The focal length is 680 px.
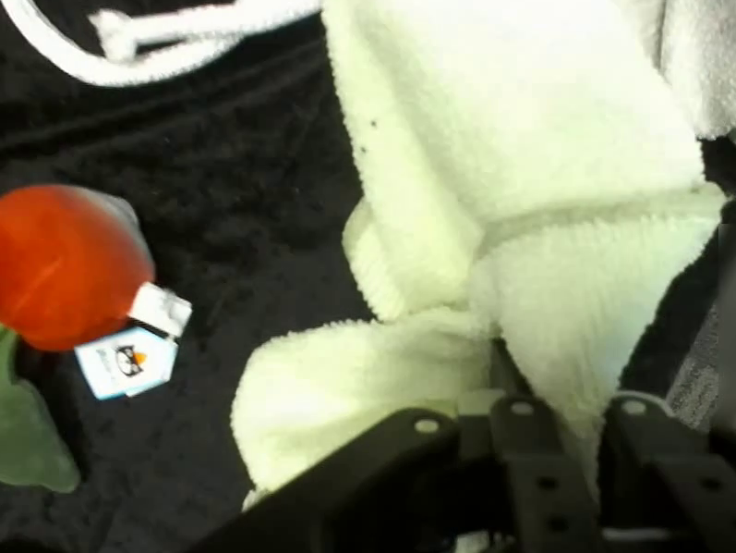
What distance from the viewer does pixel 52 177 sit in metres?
0.364

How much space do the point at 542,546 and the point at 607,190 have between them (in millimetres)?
83

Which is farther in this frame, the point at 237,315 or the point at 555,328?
the point at 237,315

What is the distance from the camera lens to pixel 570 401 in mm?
140

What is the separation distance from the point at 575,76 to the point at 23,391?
32.0 centimetres

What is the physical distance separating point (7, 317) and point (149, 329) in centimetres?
7.8

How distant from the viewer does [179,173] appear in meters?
0.365

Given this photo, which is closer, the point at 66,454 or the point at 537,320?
the point at 537,320

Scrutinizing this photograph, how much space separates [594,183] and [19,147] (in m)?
0.317

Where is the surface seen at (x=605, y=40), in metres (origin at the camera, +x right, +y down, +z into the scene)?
(0.051, -0.051, 0.143)

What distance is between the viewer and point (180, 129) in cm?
36.0

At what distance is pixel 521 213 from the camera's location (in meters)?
0.146

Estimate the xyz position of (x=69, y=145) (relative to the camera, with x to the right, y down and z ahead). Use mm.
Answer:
(-152, -67, 361)

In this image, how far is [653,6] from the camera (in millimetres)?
323

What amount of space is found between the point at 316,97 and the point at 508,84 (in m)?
0.225

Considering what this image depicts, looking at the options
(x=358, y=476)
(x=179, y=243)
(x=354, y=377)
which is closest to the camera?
(x=358, y=476)

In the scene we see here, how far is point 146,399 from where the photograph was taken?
394 millimetres

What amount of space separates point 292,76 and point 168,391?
0.616 ft

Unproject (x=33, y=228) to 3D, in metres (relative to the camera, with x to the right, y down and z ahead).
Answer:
(-0.145, -0.021, 0.307)

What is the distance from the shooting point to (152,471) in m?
0.404

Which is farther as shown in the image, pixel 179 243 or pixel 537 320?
pixel 179 243

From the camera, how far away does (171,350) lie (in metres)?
0.385

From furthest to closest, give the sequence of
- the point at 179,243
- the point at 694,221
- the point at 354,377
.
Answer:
the point at 179,243 → the point at 354,377 → the point at 694,221
